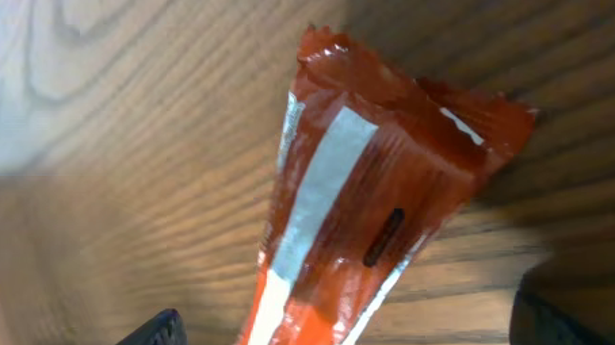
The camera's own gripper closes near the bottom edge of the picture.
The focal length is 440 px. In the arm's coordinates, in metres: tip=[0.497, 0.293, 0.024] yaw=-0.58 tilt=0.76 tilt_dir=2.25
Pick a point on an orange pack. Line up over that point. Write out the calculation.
Orange pack: pixel (398, 141)
Spot straight below the gripper: (355, 328)
Error right in the picture: about 0.014 m
Error up in the picture: about 0.045 m
Picture right, in the arm's axes = (cos(yaw), sin(yaw)) = (cos(-0.58), sin(-0.58)) = (0.836, -0.548)
Picture up, in the arm's axes = (-sin(yaw), cos(yaw)) = (0.548, 0.836)
Move = error right * picture right + error up * picture up = 0.014 * (0.836, -0.548) + 0.045 * (0.548, 0.836) = (0.036, 0.030) m
New position = tip + move = (0.497, 0.293) + (0.036, 0.030) = (0.533, 0.323) m
Distance to move = sqrt(0.036^2 + 0.030^2) = 0.047 m
Lined up before moving (within 0.02 m)? 0.047 >= 0.02, so no
